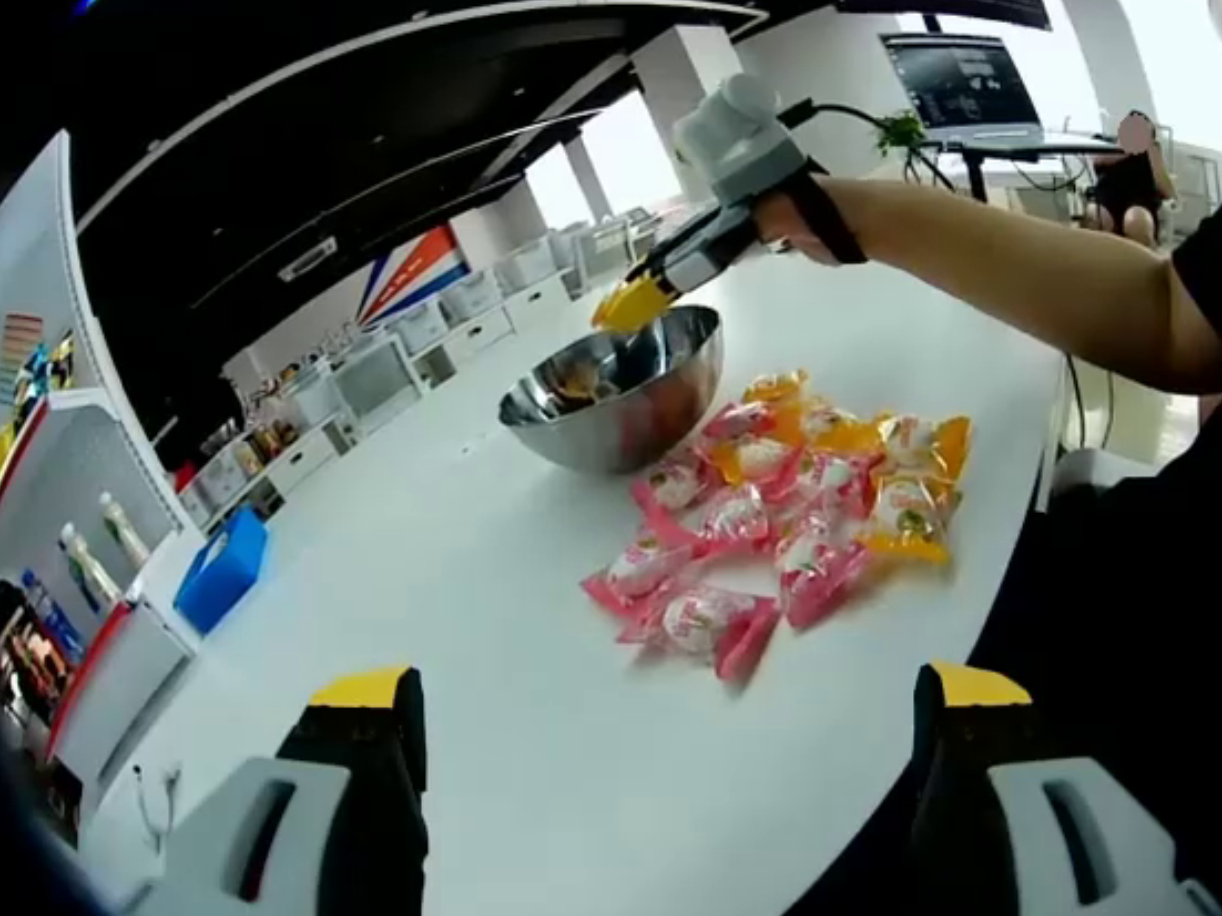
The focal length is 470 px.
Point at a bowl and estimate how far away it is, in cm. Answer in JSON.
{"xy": [650, 413], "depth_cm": 31.1}
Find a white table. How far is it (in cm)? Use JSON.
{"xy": [455, 642], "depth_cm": 28.6}
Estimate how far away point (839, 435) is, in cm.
30.5
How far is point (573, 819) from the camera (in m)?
0.158
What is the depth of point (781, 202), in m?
0.265
